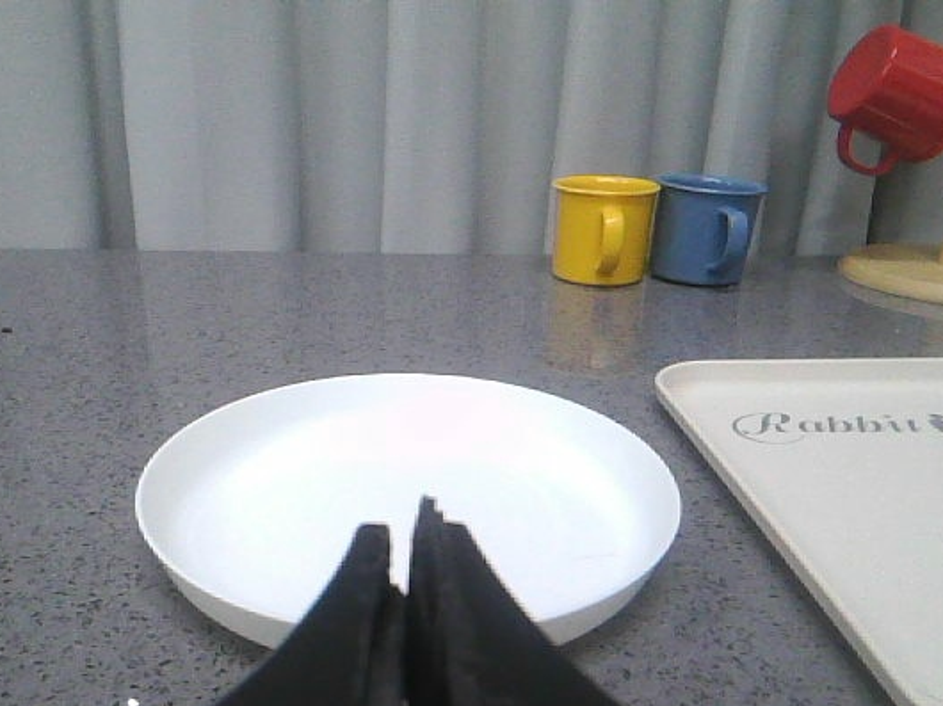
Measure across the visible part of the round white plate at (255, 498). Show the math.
Physical size ≈ 17.5 cm
Opposite edges: (137, 511), (678, 505)
Apparent size = √((678 - 137)² + (511 - 505)²) = 541 px
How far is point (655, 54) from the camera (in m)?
0.677
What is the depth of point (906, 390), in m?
0.430
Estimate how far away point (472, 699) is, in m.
0.076
